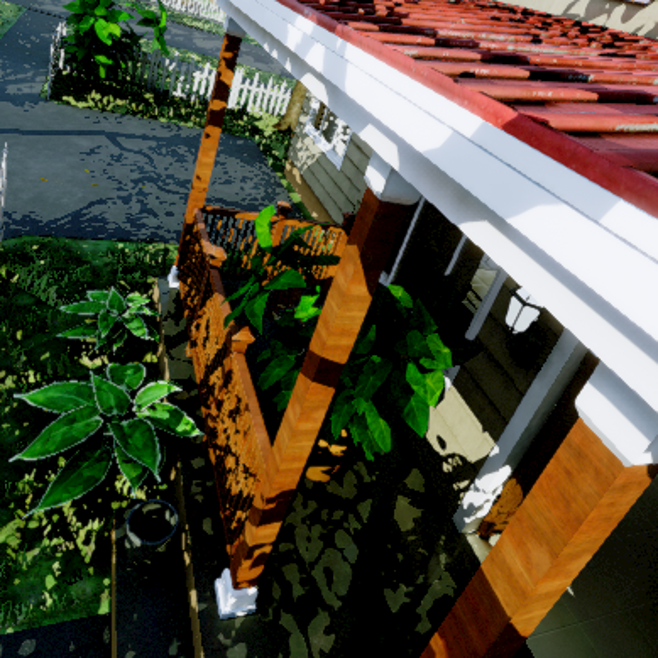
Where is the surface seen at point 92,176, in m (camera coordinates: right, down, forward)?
(-3.63, -2.37, 8.15)

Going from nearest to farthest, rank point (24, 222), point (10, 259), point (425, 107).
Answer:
point (425, 107), point (10, 259), point (24, 222)

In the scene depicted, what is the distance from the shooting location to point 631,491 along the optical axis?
1.17m

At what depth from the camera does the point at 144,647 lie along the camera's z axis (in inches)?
129

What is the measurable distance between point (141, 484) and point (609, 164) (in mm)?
4128

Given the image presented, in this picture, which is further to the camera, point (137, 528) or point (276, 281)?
point (137, 528)

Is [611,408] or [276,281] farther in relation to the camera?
[276,281]

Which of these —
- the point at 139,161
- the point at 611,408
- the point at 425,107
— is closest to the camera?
the point at 611,408

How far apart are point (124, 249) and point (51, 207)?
133 cm

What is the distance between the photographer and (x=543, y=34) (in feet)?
7.96

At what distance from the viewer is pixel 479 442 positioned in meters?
4.14

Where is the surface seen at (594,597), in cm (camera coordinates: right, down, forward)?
(194, 191, 421)

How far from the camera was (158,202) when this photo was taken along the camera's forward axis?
26.4ft

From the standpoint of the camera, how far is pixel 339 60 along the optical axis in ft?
6.15

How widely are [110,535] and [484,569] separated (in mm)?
3181

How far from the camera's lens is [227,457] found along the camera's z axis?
3736 millimetres

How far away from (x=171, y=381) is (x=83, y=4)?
8.87m

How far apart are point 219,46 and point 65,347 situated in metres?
21.5

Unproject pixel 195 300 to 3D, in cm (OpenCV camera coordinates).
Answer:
(-120, -29, 493)

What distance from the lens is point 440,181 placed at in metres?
1.42

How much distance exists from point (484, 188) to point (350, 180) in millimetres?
7193

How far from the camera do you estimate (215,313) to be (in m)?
4.24

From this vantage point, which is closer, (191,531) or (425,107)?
(425,107)
